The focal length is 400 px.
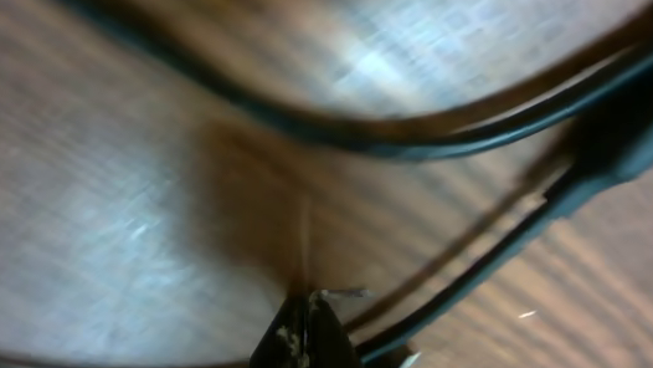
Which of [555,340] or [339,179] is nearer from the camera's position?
[339,179]

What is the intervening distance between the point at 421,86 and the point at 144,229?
6.1 centimetres

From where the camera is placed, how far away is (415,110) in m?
0.075

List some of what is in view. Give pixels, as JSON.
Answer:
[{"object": "blurred cable", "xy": [410, 138]}, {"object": "thin cable", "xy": [472, 267]}]

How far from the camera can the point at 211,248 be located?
0.085 m

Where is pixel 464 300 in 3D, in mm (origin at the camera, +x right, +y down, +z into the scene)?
(33, 28, 99)

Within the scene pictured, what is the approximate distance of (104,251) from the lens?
0.273ft

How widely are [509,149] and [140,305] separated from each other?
0.284ft

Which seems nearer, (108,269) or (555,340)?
(108,269)

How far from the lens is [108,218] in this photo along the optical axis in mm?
80

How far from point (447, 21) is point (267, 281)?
0.064 meters

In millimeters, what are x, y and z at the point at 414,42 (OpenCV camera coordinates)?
(15, -24, 69)

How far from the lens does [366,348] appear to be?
10.2 cm

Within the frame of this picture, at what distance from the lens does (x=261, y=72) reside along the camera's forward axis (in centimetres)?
6.9

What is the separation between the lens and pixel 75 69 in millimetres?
66

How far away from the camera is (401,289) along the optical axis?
0.096 meters

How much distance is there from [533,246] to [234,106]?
73 millimetres
